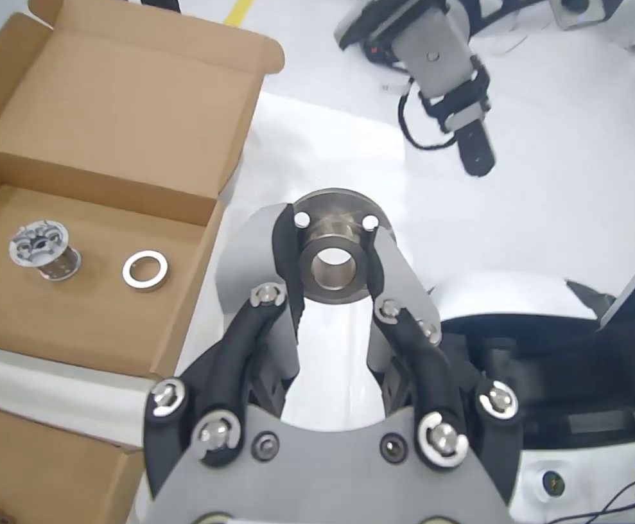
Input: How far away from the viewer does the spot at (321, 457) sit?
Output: 6.3 cm
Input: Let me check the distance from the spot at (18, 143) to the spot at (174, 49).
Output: 24.1 cm
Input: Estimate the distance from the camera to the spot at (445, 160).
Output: 158.7 cm
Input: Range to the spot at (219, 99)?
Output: 41.1 cm
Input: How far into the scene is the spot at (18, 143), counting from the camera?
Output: 34.9 cm
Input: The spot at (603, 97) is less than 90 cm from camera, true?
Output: no
